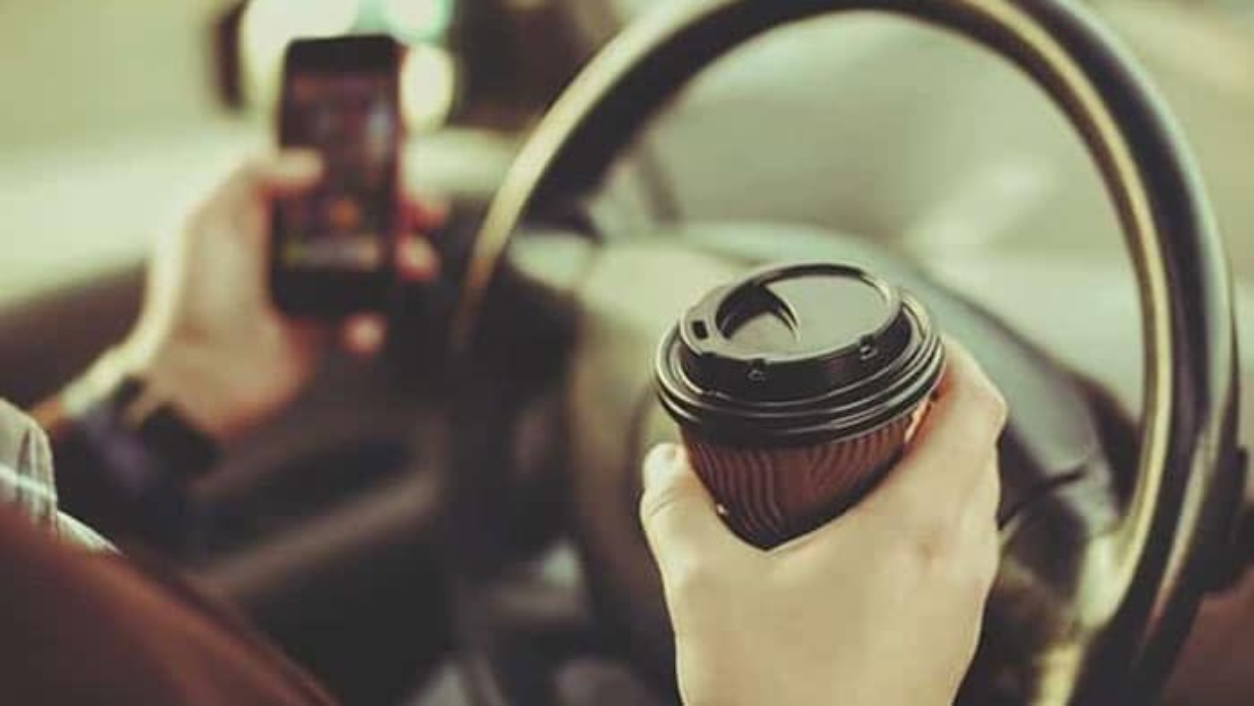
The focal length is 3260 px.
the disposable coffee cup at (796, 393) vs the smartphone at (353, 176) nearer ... The disposable coffee cup
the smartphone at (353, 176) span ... 12 centimetres
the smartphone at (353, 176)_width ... 5 centimetres
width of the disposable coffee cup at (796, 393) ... 8 centimetres
